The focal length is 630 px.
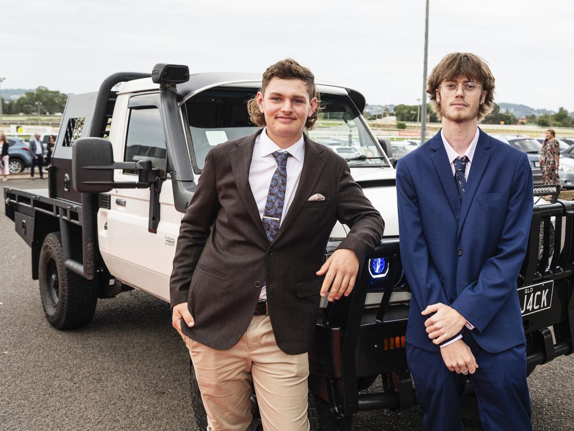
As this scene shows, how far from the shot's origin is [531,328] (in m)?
3.32

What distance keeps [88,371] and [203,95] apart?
2.42 m

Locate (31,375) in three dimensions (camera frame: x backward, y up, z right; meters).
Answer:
(-4.91, -1.25, -2.00)

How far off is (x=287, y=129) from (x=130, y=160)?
245 cm

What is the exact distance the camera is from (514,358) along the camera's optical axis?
2609mm

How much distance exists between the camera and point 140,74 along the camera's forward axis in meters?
5.41

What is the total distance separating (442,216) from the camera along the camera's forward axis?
2639mm

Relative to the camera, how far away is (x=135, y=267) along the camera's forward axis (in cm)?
455

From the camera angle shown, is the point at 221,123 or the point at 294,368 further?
the point at 221,123

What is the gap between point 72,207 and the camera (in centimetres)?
532

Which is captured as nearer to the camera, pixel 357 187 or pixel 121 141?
pixel 357 187

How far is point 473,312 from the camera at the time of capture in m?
2.52

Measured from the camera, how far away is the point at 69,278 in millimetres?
5586

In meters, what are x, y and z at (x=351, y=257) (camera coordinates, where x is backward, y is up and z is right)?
(-2.51, -0.17, 0.26)

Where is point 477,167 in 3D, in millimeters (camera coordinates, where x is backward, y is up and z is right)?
(-2643, 202, 800)

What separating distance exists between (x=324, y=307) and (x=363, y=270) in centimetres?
30

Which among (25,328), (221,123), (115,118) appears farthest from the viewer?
(25,328)

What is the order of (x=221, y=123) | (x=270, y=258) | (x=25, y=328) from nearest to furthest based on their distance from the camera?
(x=270, y=258) → (x=221, y=123) → (x=25, y=328)

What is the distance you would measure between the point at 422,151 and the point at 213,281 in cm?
107

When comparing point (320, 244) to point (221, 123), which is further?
point (221, 123)

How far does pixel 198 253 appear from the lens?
9.02 ft

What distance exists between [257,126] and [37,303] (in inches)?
159

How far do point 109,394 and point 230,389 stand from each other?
7.20 ft
